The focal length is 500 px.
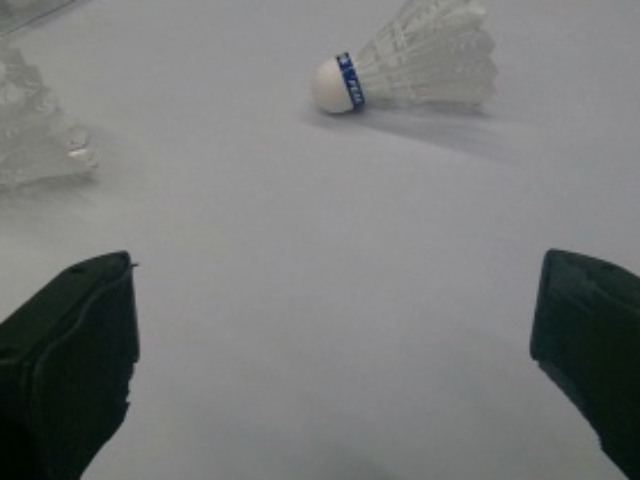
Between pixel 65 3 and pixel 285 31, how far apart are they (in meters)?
0.187

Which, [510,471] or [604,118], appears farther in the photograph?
[604,118]

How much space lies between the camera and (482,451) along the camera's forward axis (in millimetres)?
136

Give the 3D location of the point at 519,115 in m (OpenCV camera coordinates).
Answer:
(0.095, -0.059, 0.243)

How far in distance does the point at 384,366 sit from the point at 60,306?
10.5 cm

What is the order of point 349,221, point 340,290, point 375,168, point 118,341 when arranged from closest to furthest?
point 118,341
point 340,290
point 349,221
point 375,168

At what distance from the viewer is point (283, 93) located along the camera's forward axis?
0.265 meters

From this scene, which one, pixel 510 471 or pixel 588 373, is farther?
pixel 510 471

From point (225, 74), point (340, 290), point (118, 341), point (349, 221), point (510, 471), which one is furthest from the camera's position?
point (225, 74)

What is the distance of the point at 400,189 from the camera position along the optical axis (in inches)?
8.24

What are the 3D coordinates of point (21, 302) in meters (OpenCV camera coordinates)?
(-0.108, 0.022, 0.174)

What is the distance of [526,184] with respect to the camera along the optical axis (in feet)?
0.685

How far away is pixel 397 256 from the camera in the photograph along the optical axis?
184mm

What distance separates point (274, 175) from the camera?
0.219 meters

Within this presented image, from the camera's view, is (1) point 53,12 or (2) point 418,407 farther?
(1) point 53,12

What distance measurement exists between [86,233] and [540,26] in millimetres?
280

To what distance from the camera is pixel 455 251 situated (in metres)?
0.185

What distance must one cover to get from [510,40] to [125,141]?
22.3 centimetres

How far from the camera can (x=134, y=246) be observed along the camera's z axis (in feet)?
0.630

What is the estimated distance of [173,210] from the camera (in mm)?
206

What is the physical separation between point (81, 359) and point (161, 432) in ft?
0.272

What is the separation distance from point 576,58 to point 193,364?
25.7 cm

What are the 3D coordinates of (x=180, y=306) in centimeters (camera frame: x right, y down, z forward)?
(-4.9, 2.3, 17.2)
